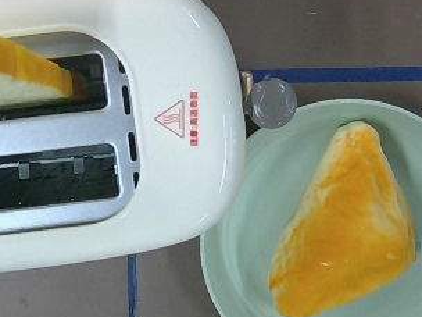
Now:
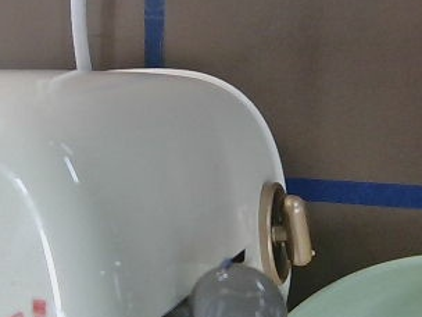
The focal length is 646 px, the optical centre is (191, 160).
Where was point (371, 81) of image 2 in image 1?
[272, 5]
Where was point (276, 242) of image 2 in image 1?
[241, 96]
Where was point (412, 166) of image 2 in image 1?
[298, 56]
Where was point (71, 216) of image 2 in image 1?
[209, 48]
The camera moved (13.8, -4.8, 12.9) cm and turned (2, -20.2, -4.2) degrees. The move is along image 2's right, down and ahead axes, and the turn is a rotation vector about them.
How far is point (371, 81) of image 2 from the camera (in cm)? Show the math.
Same point in image 1: (272, 5)
Lens distortion: small
With the camera's turn undone = (272, 5) rotated by (-2, 20.2, 4.2) degrees = (535, 28)
Parallax in x = 535 - 371 = 164 px
Pixels from centre = 535 - 191 = 344 px
Depth = (focal length * move right - pixels from centre * move ahead) / parallax = (646 * 13.8 - 344 * 12.9) / 164 = (8914.8 - 4437.6) / 164 = 4477.2 / 164 = 27.3 cm
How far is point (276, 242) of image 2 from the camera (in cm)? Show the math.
Same point in image 1: (241, 96)
Lens distortion: small
With the camera's turn undone = (241, 96) rotated by (-2, 20.2, 4.2) degrees = (491, 127)
Parallax in x = 491 - 276 = 215 px
Pixels from centre = 491 - 191 = 300 px
Depth = (focal length * move right - pixels from centre * move ahead) / parallax = (646 * 13.8 - 300 * 12.9) / 215 = (8914.8 - 3870) / 215 = 5044.8 / 215 = 23.5 cm
